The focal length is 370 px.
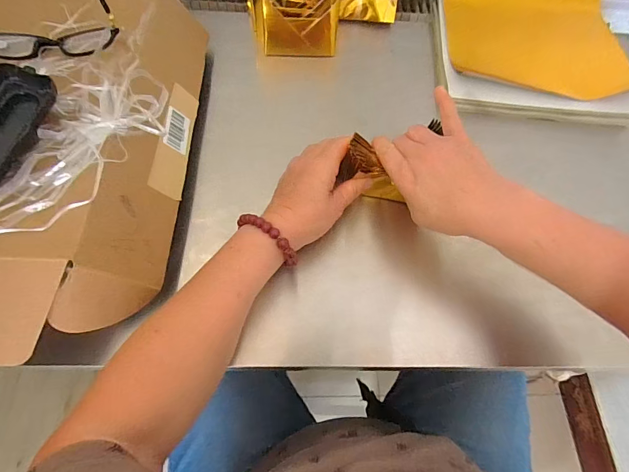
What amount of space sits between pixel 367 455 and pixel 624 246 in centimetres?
25.4

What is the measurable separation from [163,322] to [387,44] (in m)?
0.475

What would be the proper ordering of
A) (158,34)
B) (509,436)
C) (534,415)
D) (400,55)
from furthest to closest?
(534,415)
(400,55)
(509,436)
(158,34)

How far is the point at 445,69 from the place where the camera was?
486 mm

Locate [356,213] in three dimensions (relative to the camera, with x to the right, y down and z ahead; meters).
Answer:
(0.050, -0.028, 0.445)

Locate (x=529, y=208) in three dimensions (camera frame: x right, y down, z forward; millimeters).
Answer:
(165, -22, 286)

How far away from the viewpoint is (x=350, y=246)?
17.93 inches

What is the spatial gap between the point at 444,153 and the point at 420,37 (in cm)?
29.2

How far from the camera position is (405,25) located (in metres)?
0.544

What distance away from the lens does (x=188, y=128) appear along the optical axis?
412 mm

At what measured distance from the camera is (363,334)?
0.462m

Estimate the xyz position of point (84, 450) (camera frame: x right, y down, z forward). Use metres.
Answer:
(-0.142, 0.132, 0.236)

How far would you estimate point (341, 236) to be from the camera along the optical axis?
44.6 cm

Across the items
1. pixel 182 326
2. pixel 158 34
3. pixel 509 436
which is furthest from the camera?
pixel 509 436

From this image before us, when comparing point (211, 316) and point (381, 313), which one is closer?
point (211, 316)

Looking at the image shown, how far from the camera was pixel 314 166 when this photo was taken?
1.188 ft

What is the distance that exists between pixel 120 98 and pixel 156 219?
0.376 ft

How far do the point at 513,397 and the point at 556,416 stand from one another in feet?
2.453

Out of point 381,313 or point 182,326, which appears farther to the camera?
point 381,313

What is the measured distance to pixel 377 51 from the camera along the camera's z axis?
52.1 centimetres

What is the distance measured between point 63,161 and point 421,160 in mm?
312

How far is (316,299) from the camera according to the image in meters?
0.430

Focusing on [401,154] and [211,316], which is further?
[401,154]
